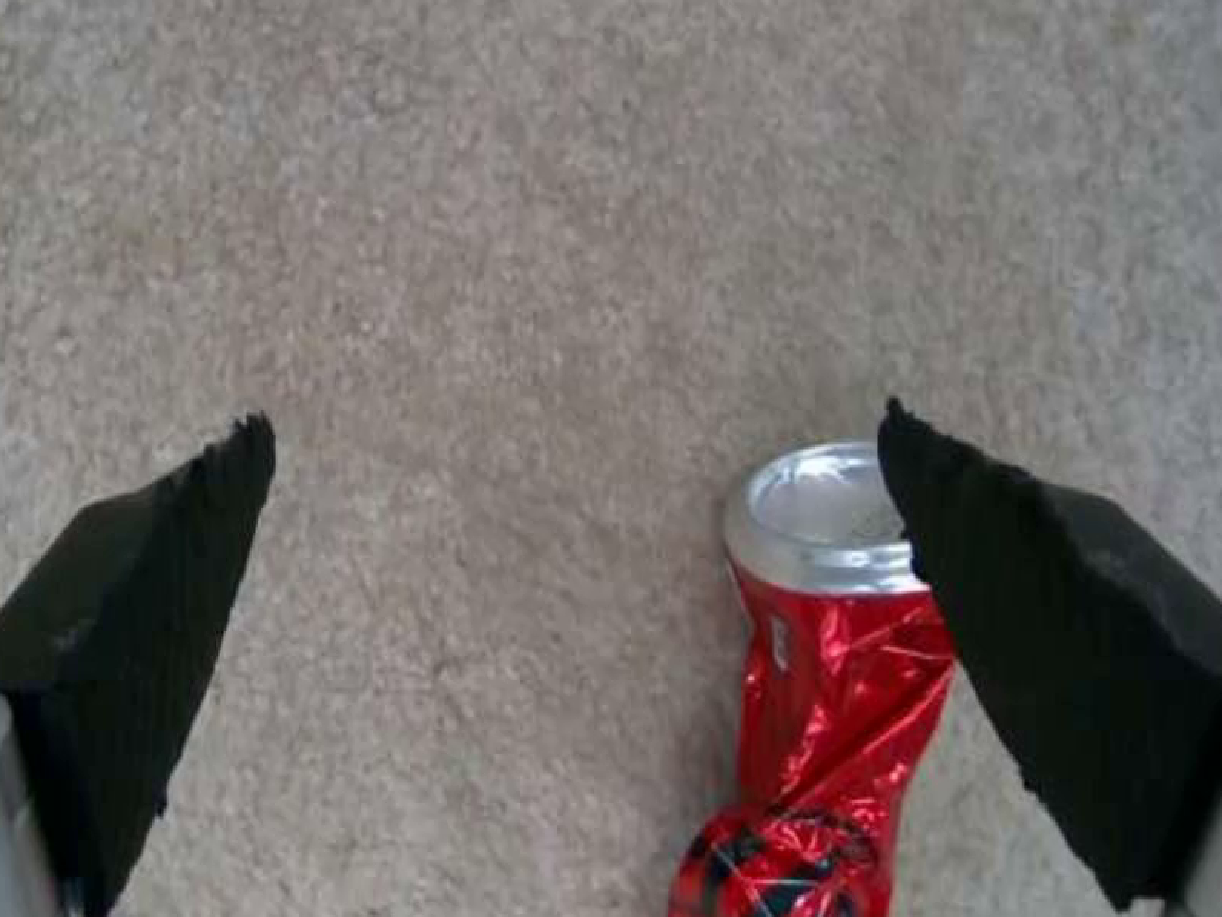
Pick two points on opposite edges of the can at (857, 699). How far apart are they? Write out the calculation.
Real size ≈ 4.6 cm
Edge pixels: (740, 682), (942, 712)
Size in pixels = √((942 − 740)² + (712 − 682)²) = 204 px
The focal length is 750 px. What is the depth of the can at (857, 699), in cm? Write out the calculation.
Distance from the camera = focal length × real size ÷ size in pixels = 750 × 4.6 ÷ 204 = 16.9 cm
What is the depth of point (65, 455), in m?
0.16
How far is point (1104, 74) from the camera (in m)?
0.21
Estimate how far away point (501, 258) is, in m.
0.18
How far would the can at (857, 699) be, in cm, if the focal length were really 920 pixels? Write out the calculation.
Distance from the camera = focal length × real size ÷ size in pixels = 920 × 4.6 ÷ 204 = 20.7 cm
